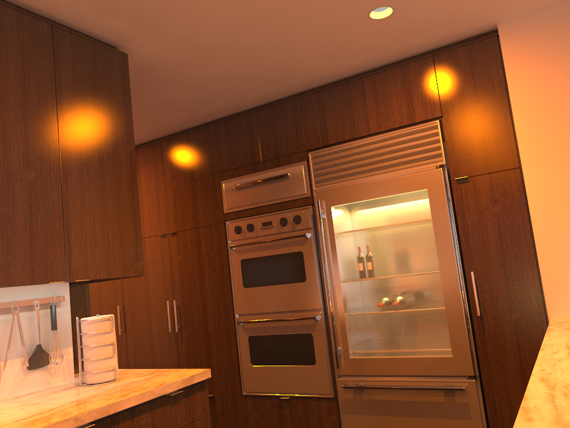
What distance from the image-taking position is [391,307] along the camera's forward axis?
3.13 meters

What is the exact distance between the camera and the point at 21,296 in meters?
2.24

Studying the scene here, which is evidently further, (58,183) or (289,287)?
(289,287)

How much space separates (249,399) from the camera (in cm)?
364

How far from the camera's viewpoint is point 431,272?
301cm

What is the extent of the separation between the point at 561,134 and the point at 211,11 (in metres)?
1.94

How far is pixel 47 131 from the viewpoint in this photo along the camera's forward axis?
214 cm

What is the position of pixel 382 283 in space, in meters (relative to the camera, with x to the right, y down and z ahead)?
(0.63, 0.44, 3.17)

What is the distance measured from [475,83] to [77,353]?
2698 mm

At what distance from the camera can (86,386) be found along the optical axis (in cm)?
215

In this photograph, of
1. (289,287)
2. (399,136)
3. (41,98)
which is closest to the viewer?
(41,98)

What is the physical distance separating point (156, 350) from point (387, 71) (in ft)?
9.39

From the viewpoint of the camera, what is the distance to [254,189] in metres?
3.69

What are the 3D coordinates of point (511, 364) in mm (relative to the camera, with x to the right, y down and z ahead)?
(1267, 843, 2765)

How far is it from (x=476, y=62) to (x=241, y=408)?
2860 mm

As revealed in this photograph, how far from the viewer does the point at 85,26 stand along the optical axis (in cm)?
239

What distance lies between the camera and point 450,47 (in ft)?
10.0

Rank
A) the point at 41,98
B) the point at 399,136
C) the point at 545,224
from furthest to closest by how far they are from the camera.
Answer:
1. the point at 399,136
2. the point at 545,224
3. the point at 41,98

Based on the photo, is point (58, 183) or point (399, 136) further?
point (399, 136)

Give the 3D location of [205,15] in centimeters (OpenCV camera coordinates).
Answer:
(-39, -97, 241)

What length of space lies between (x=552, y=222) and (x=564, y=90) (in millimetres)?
714

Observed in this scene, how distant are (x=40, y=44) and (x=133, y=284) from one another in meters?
2.54

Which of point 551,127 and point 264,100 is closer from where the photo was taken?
point 551,127
